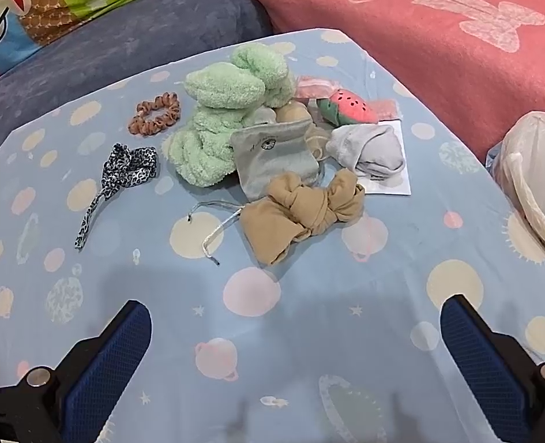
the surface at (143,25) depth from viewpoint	29.3 inches.
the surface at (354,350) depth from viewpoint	10.1 inches.
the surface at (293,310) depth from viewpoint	11.1 inches.
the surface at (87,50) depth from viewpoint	27.7 inches.
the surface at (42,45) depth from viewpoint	30.5 inches.
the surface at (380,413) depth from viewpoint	8.8 inches.
